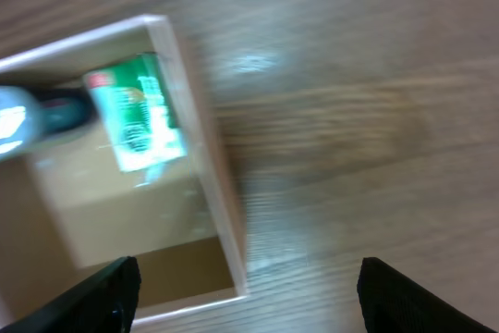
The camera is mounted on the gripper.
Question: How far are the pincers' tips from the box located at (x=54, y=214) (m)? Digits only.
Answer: 0.278

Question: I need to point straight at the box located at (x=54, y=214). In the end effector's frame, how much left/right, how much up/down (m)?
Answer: 0.191 left, 0.097 down

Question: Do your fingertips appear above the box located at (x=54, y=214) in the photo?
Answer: no

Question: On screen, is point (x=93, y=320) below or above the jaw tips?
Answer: below

